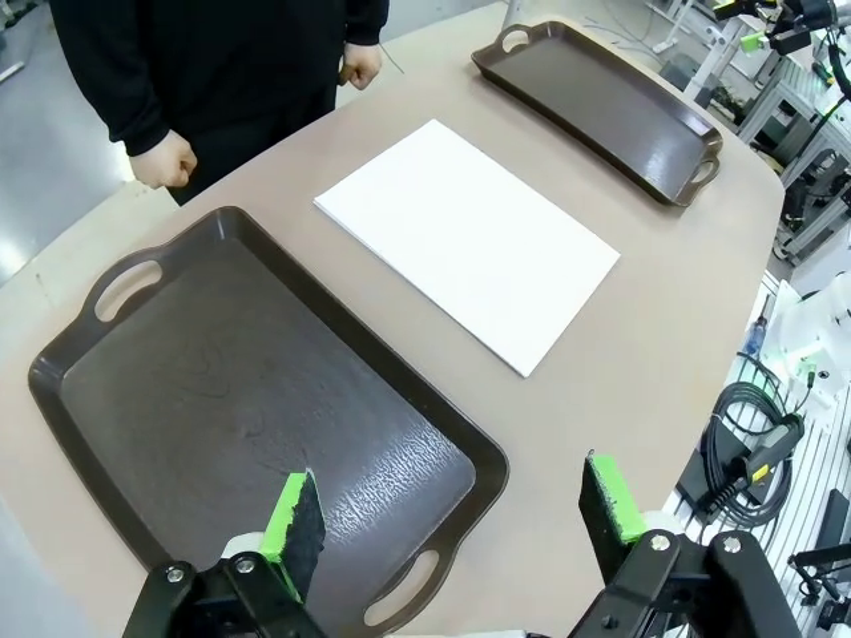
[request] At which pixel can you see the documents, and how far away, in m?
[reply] [468, 238], 0.528 m
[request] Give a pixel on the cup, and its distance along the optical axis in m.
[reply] no cup visible
